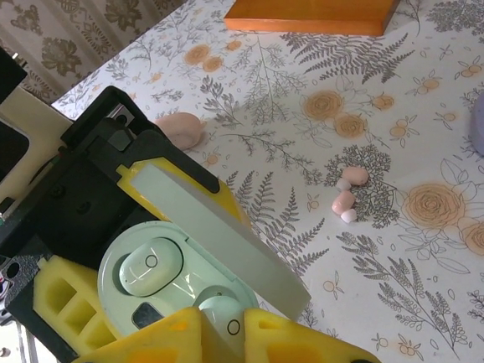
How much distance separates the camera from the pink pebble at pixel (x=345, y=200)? 27 cm
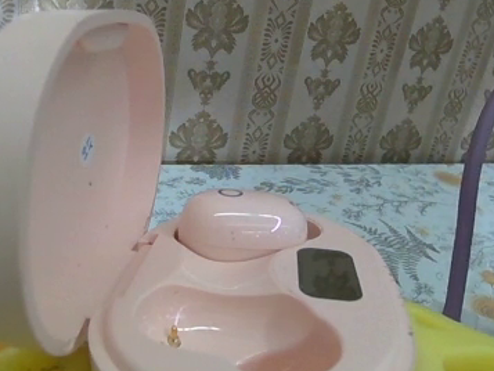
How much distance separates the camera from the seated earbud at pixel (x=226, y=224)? 8 cm
